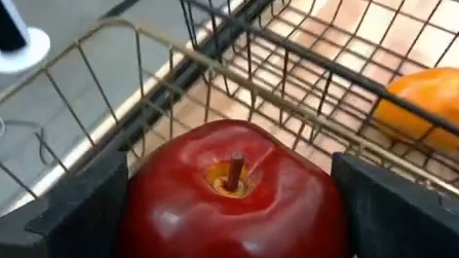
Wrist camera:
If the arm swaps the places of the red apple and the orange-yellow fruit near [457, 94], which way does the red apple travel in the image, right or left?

right

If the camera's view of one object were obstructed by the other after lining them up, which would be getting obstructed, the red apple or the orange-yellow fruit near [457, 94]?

the orange-yellow fruit

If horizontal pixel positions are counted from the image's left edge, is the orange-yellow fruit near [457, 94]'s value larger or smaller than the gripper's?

larger

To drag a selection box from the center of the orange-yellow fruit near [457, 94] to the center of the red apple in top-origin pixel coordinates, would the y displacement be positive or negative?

positive

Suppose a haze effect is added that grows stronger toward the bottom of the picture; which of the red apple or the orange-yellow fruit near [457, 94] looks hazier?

the red apple

